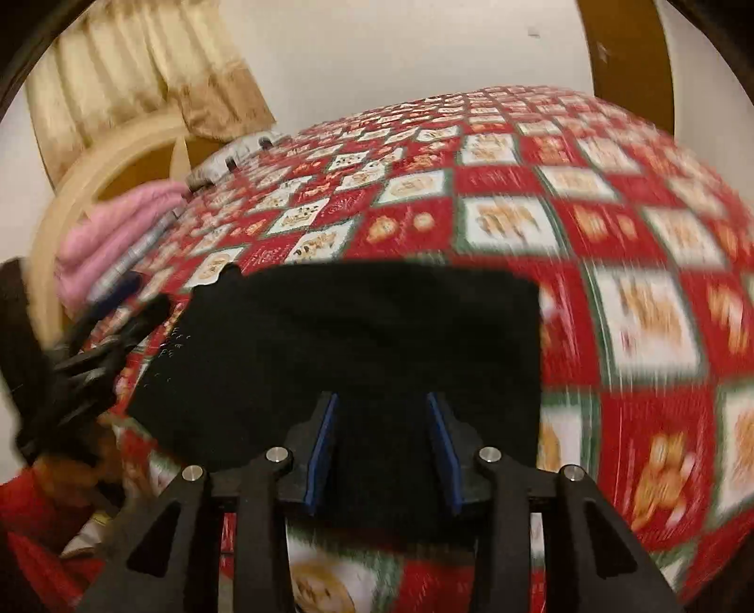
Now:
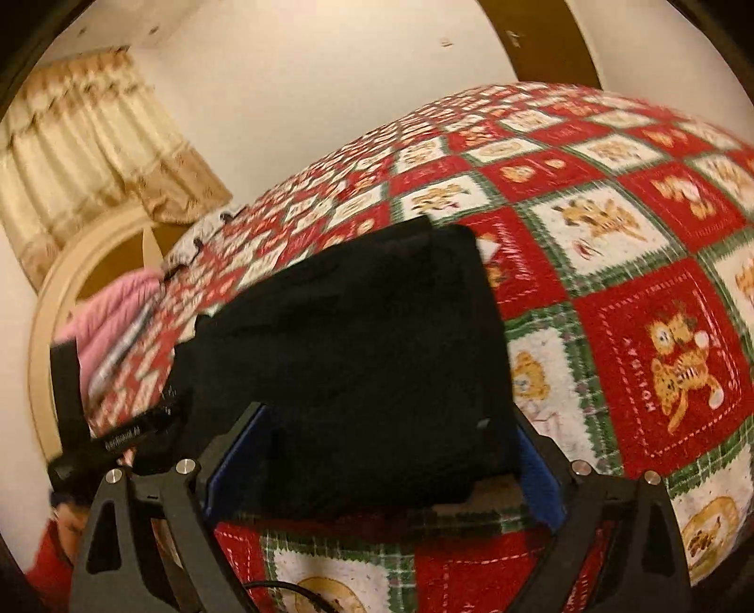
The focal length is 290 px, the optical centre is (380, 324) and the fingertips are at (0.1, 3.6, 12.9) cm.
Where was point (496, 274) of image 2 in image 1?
[547, 336]
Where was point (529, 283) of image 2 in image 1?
[572, 358]
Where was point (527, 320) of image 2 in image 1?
[560, 394]
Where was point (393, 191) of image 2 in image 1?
[457, 187]
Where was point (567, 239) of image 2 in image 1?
[617, 324]
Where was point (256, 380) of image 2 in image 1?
[293, 365]
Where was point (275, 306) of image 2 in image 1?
[327, 304]
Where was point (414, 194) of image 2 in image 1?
[480, 200]
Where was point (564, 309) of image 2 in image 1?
[593, 397]
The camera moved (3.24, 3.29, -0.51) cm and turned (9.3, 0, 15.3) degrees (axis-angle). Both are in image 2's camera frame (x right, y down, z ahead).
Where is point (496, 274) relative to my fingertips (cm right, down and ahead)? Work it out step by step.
Match in image 1: (547, 336)
Lens distortion: significant, but it mostly cancels in the depth
With the camera's turn undone = (547, 336) rotated by (-9.3, 0, -15.3) degrees = (552, 338)
Parallax in y = 338 - 274 = 64 px
Pixels from centre = 338 - 324 = 14 px
Depth = (focal length * move down - pixels from centre * move ahead) / parallax = (290 * 3.29 - 14 * (-0.51)) / 64 = (954.1 - (-7.14)) / 64 = 961.24 / 64 = 15.0 cm
Right of the camera ≈ 6.4 cm
Down from the camera ≈ -2.8 cm
From the fingertips = (right, down, depth) - fingertips = (6.4, -2.8, 15.0) - (0.1, 3.6, 12.9) = (6.3, -6.4, 2.1) cm
If I closed now, would that point be between the fingertips? no
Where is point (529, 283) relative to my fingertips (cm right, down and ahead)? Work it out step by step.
Match in image 1: (572, 358)
Lens distortion: significant, but it mostly cancels in the depth
With the camera's turn undone = (572, 358) rotated by (-9.3, 0, -15.3) degrees = (584, 353)
Parallax in y = 353 - 283 = 70 px
Pixels from centre = 353 - 324 = 29 px
Depth = (focal length * move down - pixels from centre * move ahead) / parallax = (290 * 3.29 - 29 * (-0.51)) / 70 = (954.1 - (-14.79)) / 70 = 968.89 / 70 = 13.8 cm
Right of the camera ≈ 7.9 cm
Down from the camera ≈ -2.2 cm
From the fingertips = (right, down, depth) - fingertips = (7.9, -2.2, 13.8) - (0.1, 3.6, 12.9) = (7.8, -5.8, 0.9) cm
If I closed now, would that point be between the fingertips? no
